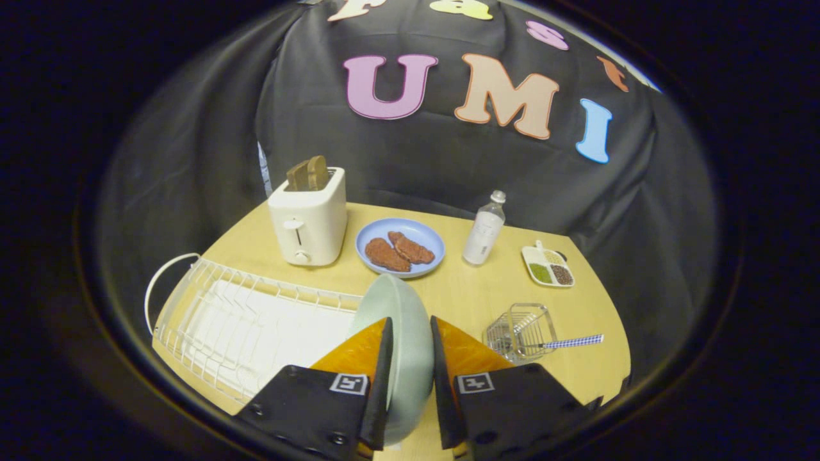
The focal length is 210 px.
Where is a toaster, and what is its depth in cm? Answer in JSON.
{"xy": [309, 212], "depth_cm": 32.9}
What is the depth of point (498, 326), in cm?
28.8
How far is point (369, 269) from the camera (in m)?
0.432
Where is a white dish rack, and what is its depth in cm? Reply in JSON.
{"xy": [263, 324], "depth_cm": 25.4}
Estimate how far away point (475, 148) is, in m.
0.629
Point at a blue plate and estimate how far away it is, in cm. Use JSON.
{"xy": [411, 228], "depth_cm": 55.8}
